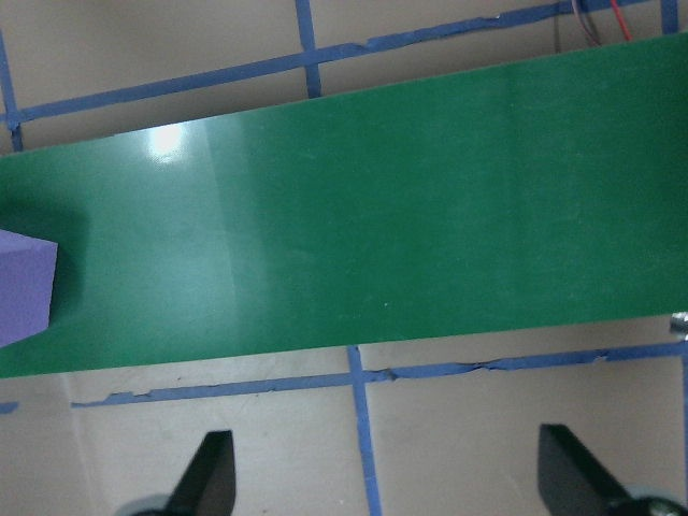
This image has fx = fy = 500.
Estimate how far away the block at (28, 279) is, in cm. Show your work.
True span ≈ 6.3 cm
Edges: (28, 237), (28, 335)
Apparent span = 335 − 237 = 98 px
Distance from the camera = focal length × true span ÷ apparent span = 500 × 6.3 ÷ 98 = 32.1 cm
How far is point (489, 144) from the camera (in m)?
0.281
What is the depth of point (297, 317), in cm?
30.9
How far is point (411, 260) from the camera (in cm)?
29.4
